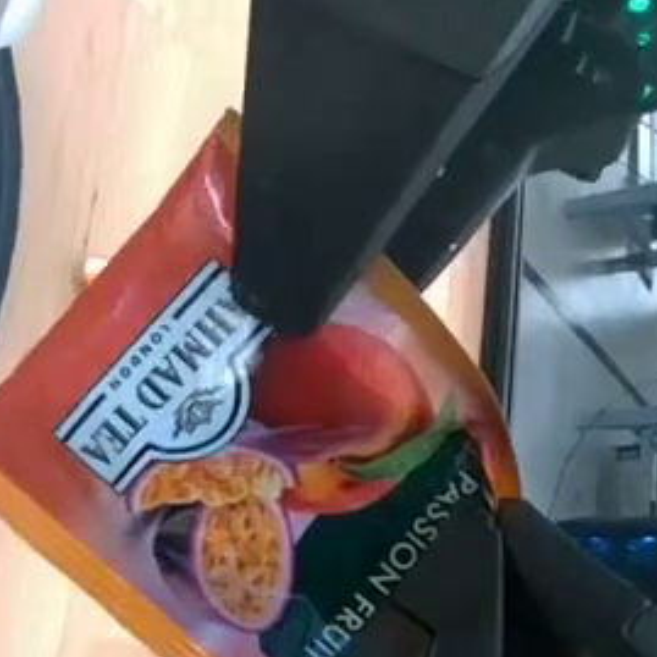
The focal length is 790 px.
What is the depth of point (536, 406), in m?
2.891
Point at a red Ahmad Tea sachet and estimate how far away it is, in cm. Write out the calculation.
Location: (235, 470)
Edges: (108, 609), (397, 275)
Size in the image = √((397 − 108)² + (609 − 275)²) = 442 px
Actual size ≈ 5.9 cm
Distance = focal length × actual size ÷ size in the image = 790 × 5.9 ÷ 442 = 10.5 cm
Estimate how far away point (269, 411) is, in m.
0.106
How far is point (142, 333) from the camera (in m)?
0.101
